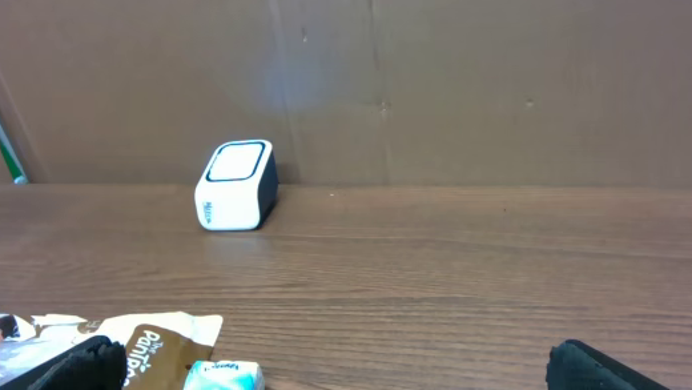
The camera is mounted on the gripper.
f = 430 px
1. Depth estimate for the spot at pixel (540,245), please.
453 millimeters.
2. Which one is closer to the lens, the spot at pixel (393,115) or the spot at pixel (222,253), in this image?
The spot at pixel (222,253).
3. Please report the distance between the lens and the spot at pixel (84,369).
80 millimeters.
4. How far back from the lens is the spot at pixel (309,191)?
673 millimeters.
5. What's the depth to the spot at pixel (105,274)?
513 millimeters.
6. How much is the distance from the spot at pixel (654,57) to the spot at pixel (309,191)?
470 millimeters.
